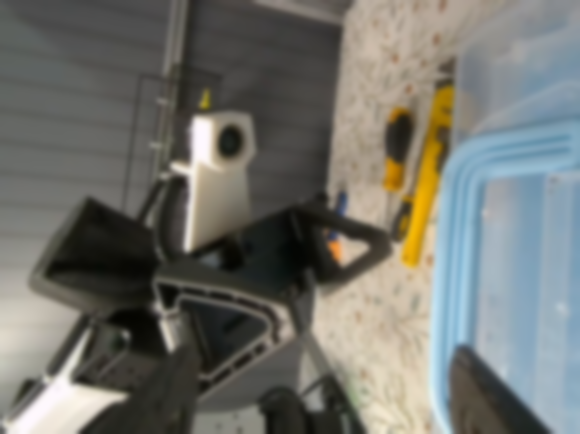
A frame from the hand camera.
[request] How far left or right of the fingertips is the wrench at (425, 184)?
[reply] right 5.0 inches
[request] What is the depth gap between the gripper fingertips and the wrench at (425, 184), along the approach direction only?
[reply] 11.5 inches
